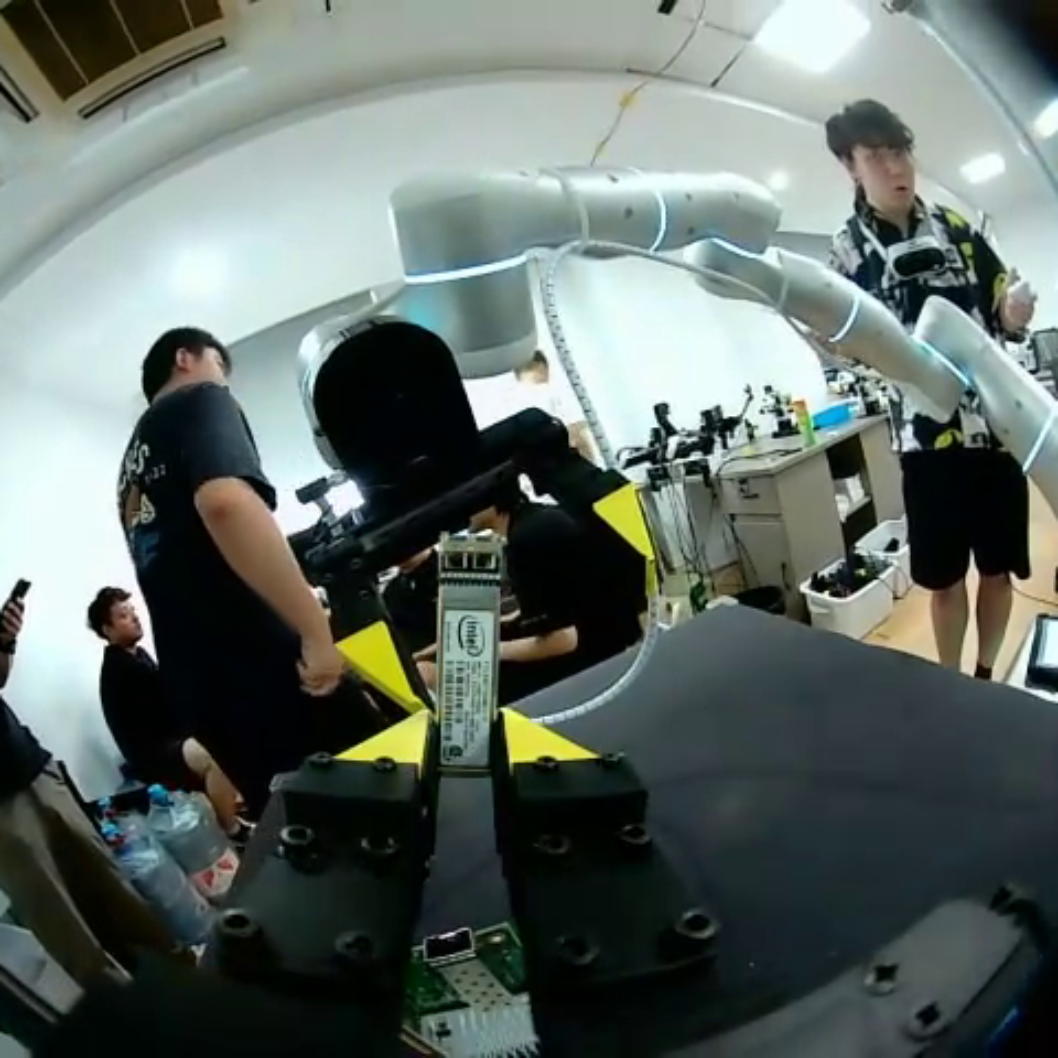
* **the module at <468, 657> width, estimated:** 14 mm
